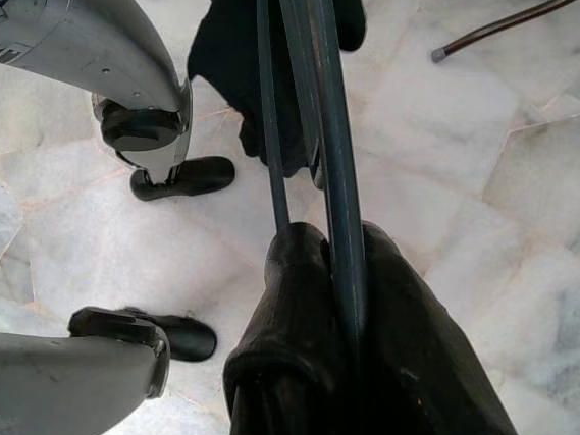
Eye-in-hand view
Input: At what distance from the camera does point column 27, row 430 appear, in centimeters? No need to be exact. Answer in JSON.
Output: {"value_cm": 22}
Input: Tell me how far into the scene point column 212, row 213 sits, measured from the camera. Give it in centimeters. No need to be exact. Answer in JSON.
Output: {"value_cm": 73}
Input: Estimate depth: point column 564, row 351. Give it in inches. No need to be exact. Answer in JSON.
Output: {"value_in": 29}
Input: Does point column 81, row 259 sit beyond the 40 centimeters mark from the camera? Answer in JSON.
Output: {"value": true}
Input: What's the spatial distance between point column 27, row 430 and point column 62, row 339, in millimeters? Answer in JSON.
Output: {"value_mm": 70}
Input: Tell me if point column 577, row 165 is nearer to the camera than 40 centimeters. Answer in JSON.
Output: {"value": false}
